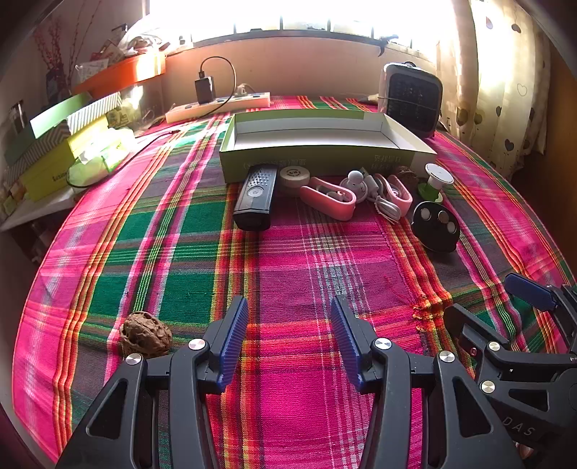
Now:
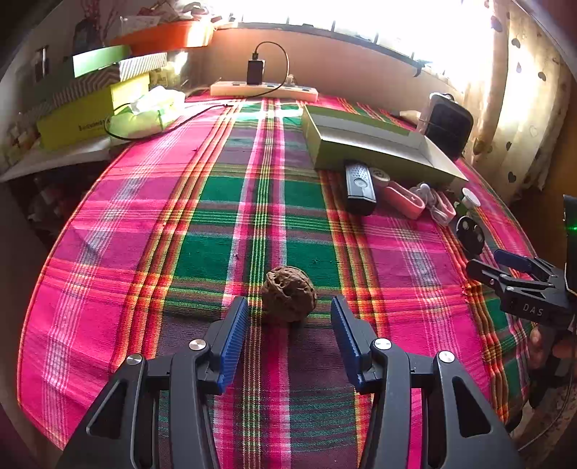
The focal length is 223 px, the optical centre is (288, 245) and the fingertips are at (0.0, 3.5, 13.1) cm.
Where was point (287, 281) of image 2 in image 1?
[128, 329]
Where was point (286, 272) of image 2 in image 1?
[130, 319]
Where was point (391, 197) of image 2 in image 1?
[309, 198]
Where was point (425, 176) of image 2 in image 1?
[376, 161]
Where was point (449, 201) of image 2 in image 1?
[404, 185]
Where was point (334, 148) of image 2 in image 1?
[237, 157]
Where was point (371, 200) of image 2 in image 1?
[261, 211]
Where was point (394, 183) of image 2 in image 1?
[315, 180]
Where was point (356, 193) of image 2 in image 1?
[244, 207]
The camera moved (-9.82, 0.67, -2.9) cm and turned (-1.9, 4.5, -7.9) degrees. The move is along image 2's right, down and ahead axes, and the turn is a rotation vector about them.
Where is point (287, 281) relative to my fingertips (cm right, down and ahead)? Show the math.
Match in image 1: (128, 329)
Lens distortion: too large to triangulate
Depth ≈ 11.5 cm
Right of the camera = (x − centre x) × depth ÷ focal length = (287 − 288) × 11.5 ÷ 223 = -0.1 cm
Down from the camera = (y − centre y) × depth ÷ focal length = (281 − 245) × 11.5 ÷ 223 = 1.9 cm
Offset = (right, down, depth) − fingertips = (-0.1, 1.9, 11.5) − (0.0, 3.5, 13.1) = (-0.1, -1.6, -1.6) cm
Would closing now pinch that exact spot? no
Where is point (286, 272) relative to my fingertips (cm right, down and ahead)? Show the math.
Match in image 1: (130, 319)
Lens distortion: too large to triangulate
Depth ≈ 12.0 cm
Right of the camera = (x − centre x) × depth ÷ focal length = (286 − 288) × 12.0 ÷ 223 = -0.1 cm
Down from the camera = (y − centre y) × depth ÷ focal length = (272 − 245) × 12.0 ÷ 223 = 1.5 cm
Offset = (right, down, depth) − fingertips = (-0.1, 1.5, 12.0) − (0.0, 3.5, 13.1) = (-0.1, -2.0, -1.1) cm
Would closing now pinch that exact spot? no
